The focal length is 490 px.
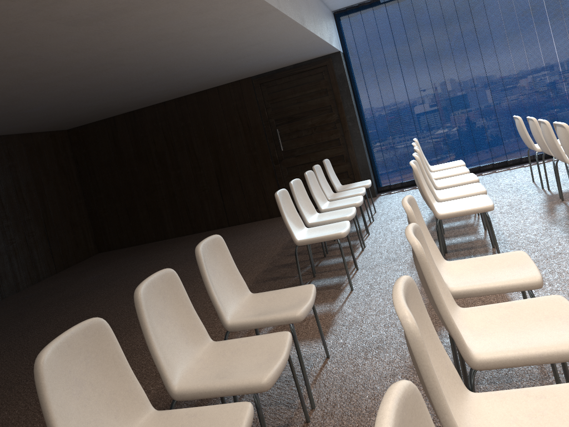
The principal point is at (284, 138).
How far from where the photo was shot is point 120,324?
4.62 m

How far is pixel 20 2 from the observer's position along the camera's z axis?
9.05 ft

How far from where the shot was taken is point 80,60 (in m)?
4.39

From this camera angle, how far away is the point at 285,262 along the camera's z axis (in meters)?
5.34

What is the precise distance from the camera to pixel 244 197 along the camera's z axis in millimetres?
8558

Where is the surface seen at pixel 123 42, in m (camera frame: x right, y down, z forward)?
(-1.37, -0.81, 4.14)

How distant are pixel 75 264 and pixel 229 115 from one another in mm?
3877

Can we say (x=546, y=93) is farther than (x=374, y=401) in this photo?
Yes

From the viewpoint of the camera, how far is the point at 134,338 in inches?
162

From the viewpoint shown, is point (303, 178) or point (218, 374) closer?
point (218, 374)

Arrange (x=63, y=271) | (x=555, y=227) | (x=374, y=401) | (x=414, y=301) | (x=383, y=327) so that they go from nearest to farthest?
1. (x=414, y=301)
2. (x=374, y=401)
3. (x=383, y=327)
4. (x=555, y=227)
5. (x=63, y=271)

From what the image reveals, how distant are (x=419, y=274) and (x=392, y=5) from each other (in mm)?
6755

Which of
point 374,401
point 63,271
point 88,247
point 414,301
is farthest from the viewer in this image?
point 88,247

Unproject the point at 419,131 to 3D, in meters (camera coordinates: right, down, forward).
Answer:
(2.19, -0.11, 7.92)

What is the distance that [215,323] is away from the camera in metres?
4.00

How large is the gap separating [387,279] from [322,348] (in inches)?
44.7

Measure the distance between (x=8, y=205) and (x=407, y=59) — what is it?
22.2 ft

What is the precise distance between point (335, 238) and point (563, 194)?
9.57ft

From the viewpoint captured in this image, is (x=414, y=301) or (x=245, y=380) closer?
(x=414, y=301)

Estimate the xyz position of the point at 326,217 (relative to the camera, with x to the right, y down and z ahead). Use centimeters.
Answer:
(42, 80, 491)

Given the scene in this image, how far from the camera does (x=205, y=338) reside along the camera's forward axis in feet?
7.74

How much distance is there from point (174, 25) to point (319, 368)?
2781 mm

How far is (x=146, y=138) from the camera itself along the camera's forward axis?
8.95 meters
